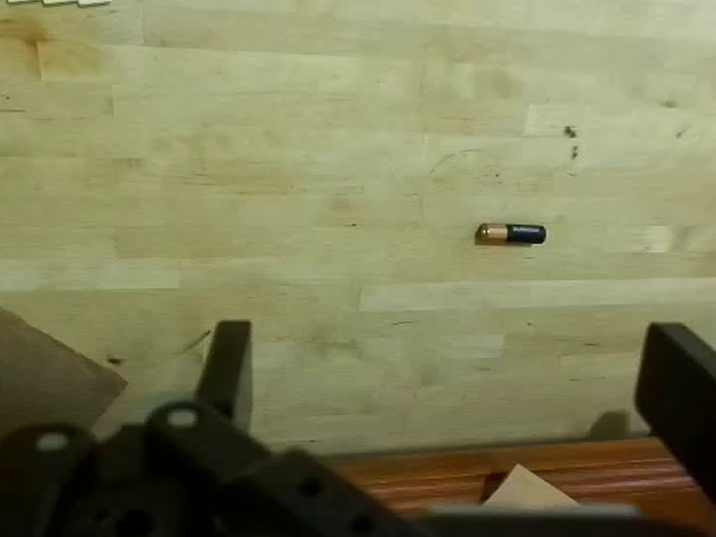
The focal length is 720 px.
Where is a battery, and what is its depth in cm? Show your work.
Location: (511, 234)
Opposite edges: (474, 234), (547, 234)
Apparent size = 547 − 474 = 73 px
Physical size ≈ 5.6 cm
Distance from the camera = focal length × physical size ÷ apparent size = 720 × 5.6 ÷ 73 = 55.2 cm
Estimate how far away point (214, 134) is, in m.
0.467
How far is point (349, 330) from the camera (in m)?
0.556
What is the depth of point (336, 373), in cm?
57.1
